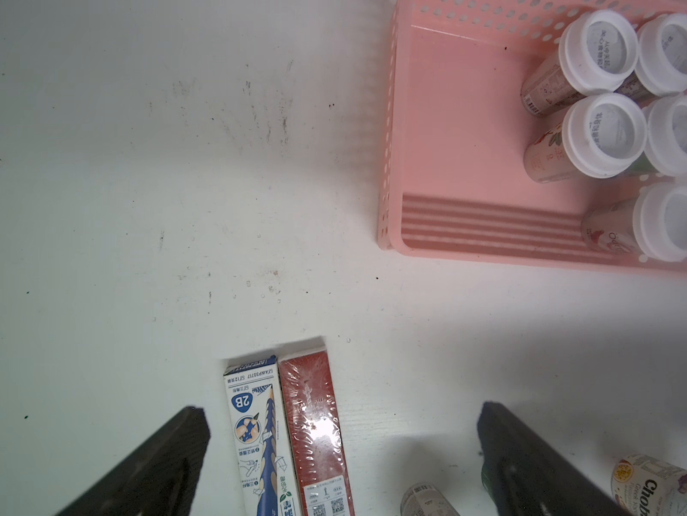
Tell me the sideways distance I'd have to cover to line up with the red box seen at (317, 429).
I'd say 1.0 inches to the left.
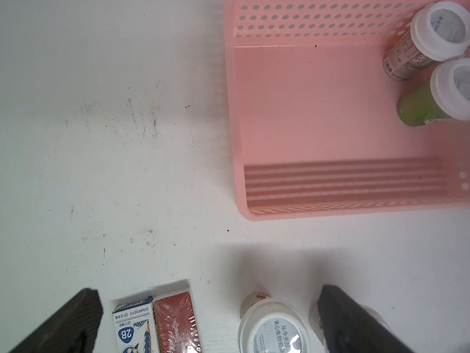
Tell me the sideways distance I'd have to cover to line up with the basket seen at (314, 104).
I'd say 6.1 inches to the right.
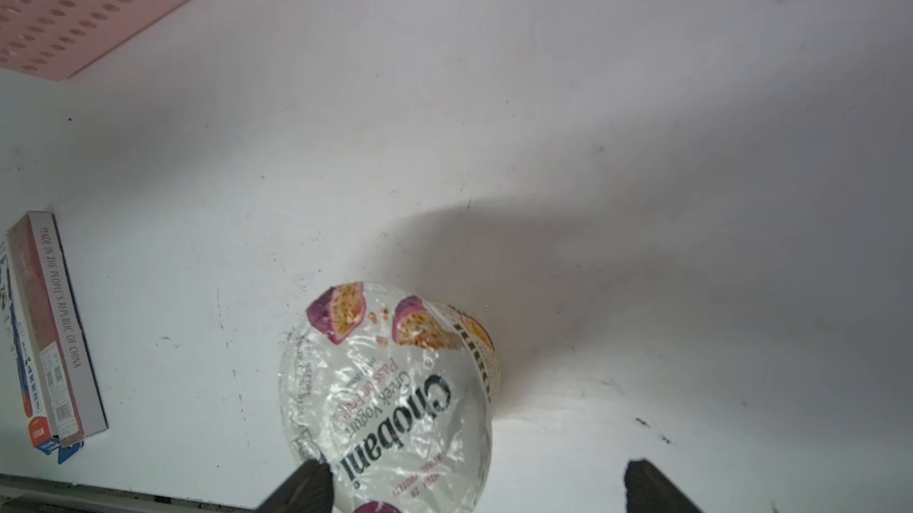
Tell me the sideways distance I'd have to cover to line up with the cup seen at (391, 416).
I'd say 1.2 inches to the left.
